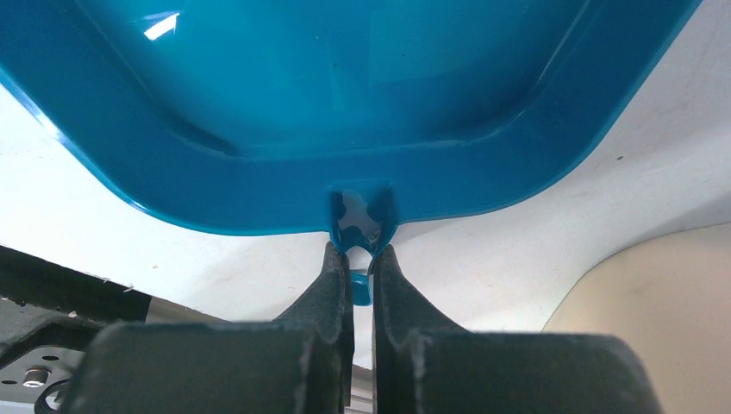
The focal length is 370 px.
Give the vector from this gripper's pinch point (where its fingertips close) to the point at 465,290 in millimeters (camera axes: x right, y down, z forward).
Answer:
(53, 27, 49)

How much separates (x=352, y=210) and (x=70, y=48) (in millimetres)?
82

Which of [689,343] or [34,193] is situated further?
[689,343]

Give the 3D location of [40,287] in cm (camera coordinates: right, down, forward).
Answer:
(-13.7, 3.4, 15.3)

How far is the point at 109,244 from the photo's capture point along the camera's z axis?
13.4cm

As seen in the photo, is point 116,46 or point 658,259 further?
point 658,259

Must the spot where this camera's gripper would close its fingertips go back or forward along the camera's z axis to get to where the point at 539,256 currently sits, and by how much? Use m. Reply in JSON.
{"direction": "forward", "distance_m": 0.032}

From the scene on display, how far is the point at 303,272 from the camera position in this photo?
165 mm

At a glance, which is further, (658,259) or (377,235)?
(658,259)

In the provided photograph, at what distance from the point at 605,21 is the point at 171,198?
12.1 cm

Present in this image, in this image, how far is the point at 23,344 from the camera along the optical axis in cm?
17.5

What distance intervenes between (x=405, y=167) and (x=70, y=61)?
8.8cm

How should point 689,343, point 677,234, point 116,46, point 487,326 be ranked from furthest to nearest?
point 487,326, point 677,234, point 689,343, point 116,46

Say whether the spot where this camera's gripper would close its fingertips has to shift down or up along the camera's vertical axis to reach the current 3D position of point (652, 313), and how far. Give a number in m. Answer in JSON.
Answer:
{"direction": "down", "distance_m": 0.031}

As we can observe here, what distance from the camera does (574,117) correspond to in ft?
0.34

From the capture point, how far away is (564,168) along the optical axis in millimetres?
106

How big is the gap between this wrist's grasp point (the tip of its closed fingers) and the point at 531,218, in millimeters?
71

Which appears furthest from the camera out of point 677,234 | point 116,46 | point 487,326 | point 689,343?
point 487,326

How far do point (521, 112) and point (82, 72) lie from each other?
0.380ft

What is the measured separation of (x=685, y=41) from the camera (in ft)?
0.33

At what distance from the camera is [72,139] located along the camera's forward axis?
0.08 metres

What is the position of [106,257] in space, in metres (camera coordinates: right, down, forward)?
(-0.100, 0.019, 0.140)

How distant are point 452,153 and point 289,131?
5.1cm

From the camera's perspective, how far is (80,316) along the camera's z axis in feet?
0.54

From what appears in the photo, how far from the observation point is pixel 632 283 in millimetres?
175

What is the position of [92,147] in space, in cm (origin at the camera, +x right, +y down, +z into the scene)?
(-6.2, -1.4, 8.3)

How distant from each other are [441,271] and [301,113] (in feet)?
0.35
